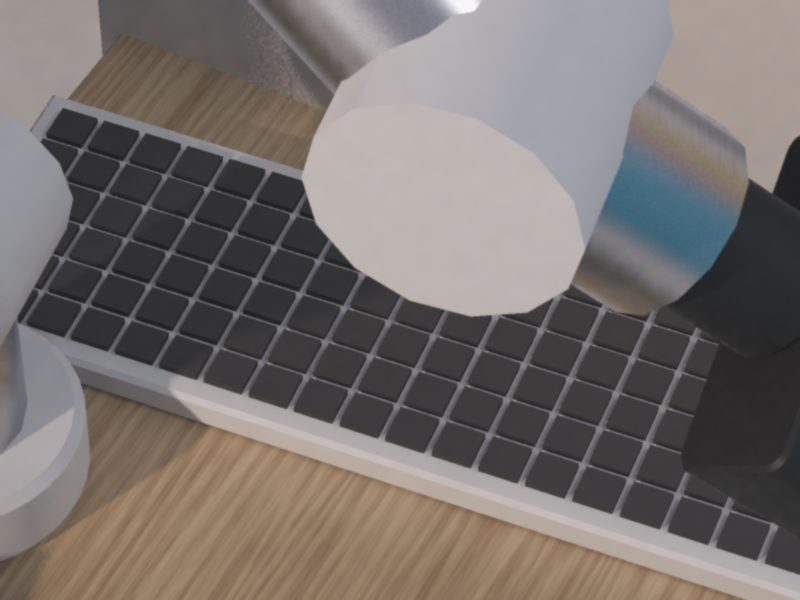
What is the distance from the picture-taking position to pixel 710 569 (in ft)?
3.90

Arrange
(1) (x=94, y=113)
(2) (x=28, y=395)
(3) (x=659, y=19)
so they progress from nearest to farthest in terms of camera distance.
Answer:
(3) (x=659, y=19) < (2) (x=28, y=395) < (1) (x=94, y=113)

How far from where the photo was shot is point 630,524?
1.20 meters

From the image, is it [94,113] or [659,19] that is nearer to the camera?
[659,19]

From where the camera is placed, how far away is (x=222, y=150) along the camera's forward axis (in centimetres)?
132.4

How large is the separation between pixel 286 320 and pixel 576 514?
0.479ft

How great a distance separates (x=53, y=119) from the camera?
133.4cm

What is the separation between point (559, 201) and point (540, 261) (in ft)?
0.08

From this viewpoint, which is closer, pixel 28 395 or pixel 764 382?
pixel 764 382

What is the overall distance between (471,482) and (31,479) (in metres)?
0.17

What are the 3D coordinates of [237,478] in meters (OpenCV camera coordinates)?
(-0.062, 0.069, 1.229)

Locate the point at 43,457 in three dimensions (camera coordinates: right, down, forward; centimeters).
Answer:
(-13.3, 5.9, 119.1)

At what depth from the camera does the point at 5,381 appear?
1169 mm

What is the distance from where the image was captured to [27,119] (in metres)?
2.64

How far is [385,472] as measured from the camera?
1222 millimetres

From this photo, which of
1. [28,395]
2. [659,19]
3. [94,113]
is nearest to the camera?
[659,19]

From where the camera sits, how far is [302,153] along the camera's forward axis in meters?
1.34

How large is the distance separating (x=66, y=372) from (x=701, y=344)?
9.76 inches

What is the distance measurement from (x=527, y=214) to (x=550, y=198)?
10mm

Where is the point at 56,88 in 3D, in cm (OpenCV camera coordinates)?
(-28.6, -17.6, 266.2)

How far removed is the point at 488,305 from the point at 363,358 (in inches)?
14.65

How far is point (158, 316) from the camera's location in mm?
1260

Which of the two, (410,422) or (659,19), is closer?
(659,19)
